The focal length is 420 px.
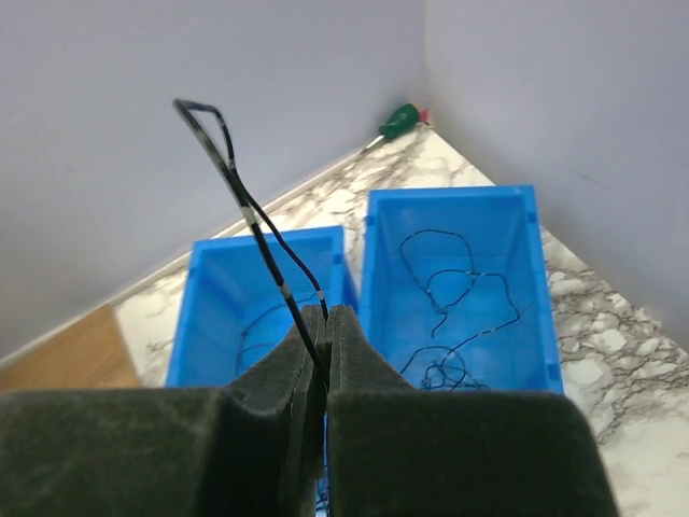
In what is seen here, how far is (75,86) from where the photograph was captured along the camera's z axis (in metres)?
0.365

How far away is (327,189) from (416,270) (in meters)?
0.178

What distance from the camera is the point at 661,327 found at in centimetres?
41.0

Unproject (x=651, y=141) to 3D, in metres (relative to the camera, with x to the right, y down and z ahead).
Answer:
(0.249, -0.097, 0.341)

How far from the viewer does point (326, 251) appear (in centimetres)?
41.1

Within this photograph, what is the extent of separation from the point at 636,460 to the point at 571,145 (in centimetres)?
29.4

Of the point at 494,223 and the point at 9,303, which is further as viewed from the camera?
the point at 9,303

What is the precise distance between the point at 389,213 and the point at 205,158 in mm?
227

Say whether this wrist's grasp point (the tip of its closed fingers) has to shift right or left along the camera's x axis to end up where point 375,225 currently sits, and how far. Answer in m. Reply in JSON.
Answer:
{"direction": "right", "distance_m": 0.032}

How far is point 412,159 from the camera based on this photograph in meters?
0.571

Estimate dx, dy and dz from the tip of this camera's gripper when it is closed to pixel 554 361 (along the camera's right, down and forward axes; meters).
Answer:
(0.157, 0.054, 0.157)

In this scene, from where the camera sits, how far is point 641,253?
41.3 centimetres

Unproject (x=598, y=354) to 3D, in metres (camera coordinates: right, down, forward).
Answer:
(0.244, 0.092, 0.408)

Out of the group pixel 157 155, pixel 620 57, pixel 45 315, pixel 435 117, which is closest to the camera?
pixel 620 57

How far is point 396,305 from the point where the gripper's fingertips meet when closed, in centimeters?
32.0

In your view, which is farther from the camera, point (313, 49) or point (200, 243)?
point (313, 49)

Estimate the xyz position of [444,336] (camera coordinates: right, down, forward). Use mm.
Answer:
(100, 78, 437)

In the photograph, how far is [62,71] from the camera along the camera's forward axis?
353 millimetres

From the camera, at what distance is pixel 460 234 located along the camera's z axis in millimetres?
436

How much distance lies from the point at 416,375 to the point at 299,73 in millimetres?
349

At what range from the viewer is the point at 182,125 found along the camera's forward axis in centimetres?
44.2

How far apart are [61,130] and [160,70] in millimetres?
106

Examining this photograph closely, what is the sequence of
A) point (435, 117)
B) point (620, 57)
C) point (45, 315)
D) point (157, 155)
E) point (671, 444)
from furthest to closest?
point (435, 117) → point (45, 315) → point (157, 155) → point (671, 444) → point (620, 57)

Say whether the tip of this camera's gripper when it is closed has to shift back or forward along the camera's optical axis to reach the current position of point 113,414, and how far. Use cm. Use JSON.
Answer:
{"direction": "back", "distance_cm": 11.6}

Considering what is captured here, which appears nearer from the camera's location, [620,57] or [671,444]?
[620,57]

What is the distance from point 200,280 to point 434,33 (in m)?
0.398

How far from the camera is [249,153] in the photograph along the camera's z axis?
51.1 centimetres
